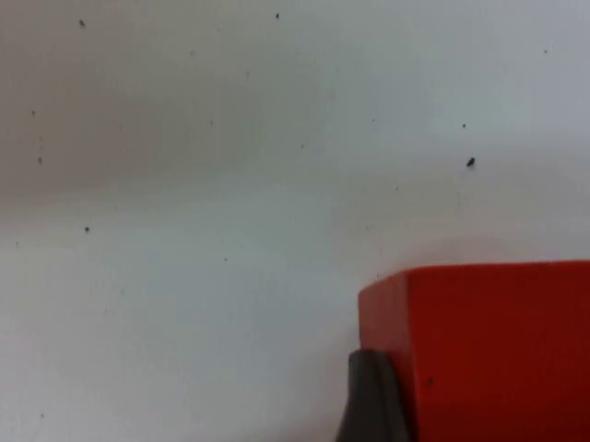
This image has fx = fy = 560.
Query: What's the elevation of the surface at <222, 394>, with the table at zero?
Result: 0.0 cm
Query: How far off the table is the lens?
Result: 13.7 cm
